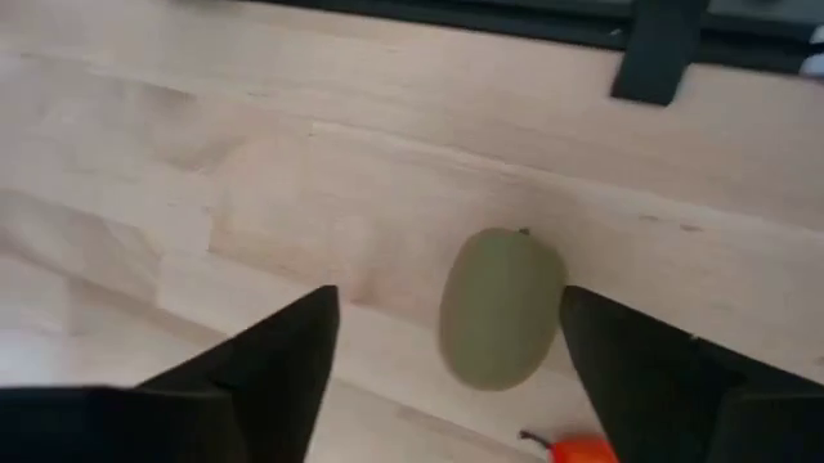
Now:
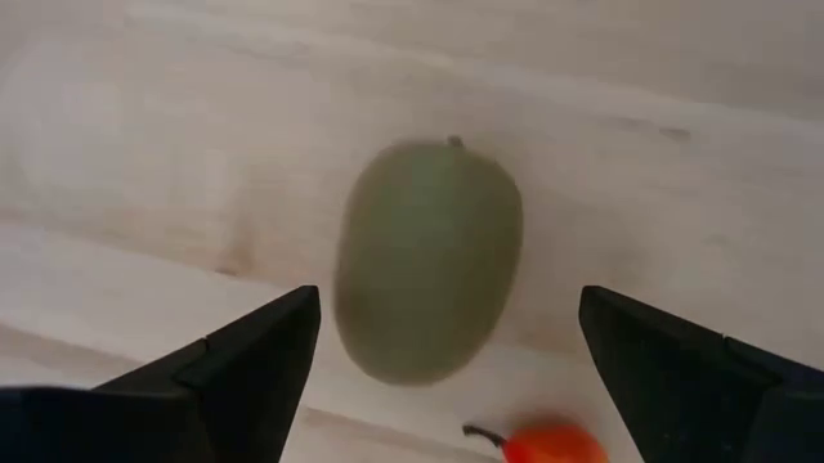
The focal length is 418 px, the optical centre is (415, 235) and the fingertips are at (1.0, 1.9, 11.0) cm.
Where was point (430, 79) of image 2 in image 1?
[514, 183]
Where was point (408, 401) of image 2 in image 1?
[480, 405]
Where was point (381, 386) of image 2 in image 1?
[461, 393]
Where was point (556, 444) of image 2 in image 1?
[590, 449]
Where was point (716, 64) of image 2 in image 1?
[719, 181]
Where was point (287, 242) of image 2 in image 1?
[404, 285]
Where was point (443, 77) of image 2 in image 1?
[523, 183]
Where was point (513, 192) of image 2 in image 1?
[560, 267]
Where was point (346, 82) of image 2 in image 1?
[456, 180]
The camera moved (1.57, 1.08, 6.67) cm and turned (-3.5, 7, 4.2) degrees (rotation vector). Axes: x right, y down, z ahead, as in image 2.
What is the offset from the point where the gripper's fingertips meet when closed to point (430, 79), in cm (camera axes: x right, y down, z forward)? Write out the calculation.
In image 1: (514, 183)
Lens distortion: small
Without the rotation = (514, 183) rotated by (3.5, -7, -4.2) degrees = (457, 153)
Disparity in y = 153 − 79 = 74 px
Pixels from centre = 153 − 235 = -82 px
Depth = (focal length × move down − pixels from centre × move ahead) ÷ disparity = (418 × 1.08 − (-82) × 6.67) ÷ 74 = (451.44 − (-546.94)) ÷ 74 = 998.38 ÷ 74 = 13.5 cm
Right of the camera = (x − centre x) × depth ÷ focal length = (430 − 415) × 13.5 ÷ 418 = 0.5 cm
Down from the camera = (y − centre y) × depth ÷ focal length = (79 − 235) × 13.5 ÷ 418 = -5.0 cm
From the fingertips = (right, down, depth) − fingertips = (0.5, -5.0, 13.5) − (1.0, 1.9, 11.0) = (-0.5, -6.9, 2.5) cm
If I closed now, would that point be between the fingertips? no
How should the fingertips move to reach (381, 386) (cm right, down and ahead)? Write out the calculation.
In image 1: (461, 393)
Lens distortion: small
Without the rotation = (461, 393) rotated by (3.5, -7, -4.2) degrees = (420, 362)
Disparity in x = 420 − 381 = 39 px
Pixels from centre = 420 − 415 = 5 px
Depth = (focal length × move right − pixels from centre × move ahead) ÷ disparity = (418 × 1.57 − 5 × 6.67) ÷ 39 = (656.26 − 33.35) ÷ 39 = 622.91 ÷ 39 = 16.0 cm
Right of the camera = (x − centre x) × depth ÷ focal length = (381 − 415) × 16.0 ÷ 418 = -1.3 cm
Down from the camera = (y − centre y) × depth ÷ focal length = (386 − 235) × 16.0 ÷ 418 = 5.8 cm
From the fingertips = (right, down, depth) − fingertips = (-1.3, 5.8, 16.0) − (1.0, 1.9, 11.0) = (-2.3, 3.9, 5.0) cm
If I closed now, would that point be between the fingertips? no
